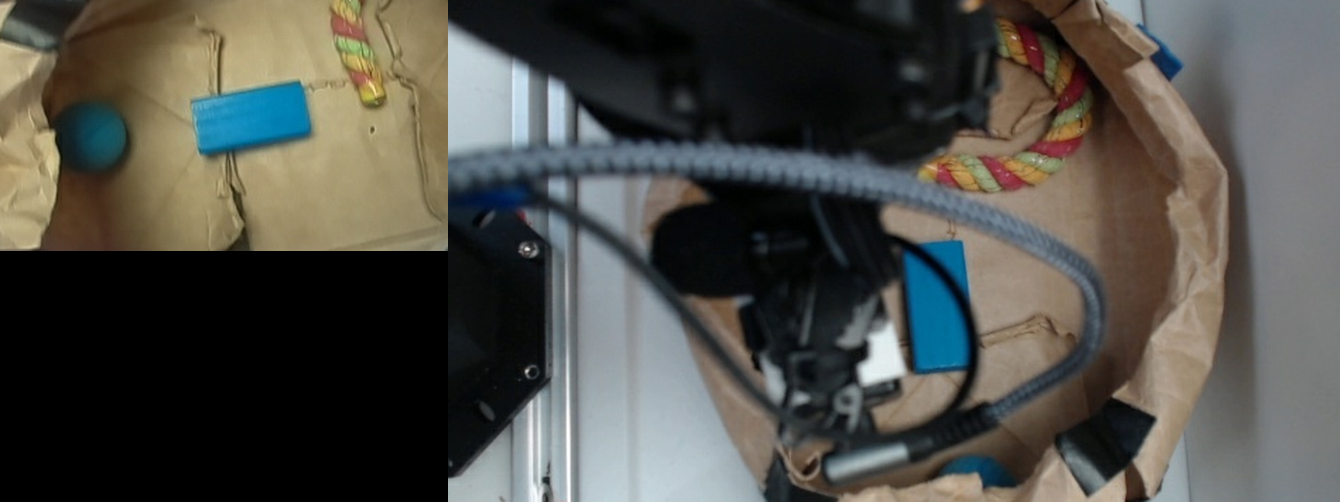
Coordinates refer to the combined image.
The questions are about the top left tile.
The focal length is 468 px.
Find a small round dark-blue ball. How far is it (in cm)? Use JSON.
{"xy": [92, 136], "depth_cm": 25.4}
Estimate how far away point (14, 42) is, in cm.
17.6
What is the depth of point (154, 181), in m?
0.276
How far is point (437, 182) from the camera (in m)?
0.253
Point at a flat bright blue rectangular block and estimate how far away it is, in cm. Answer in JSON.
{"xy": [251, 119], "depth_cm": 25.5}
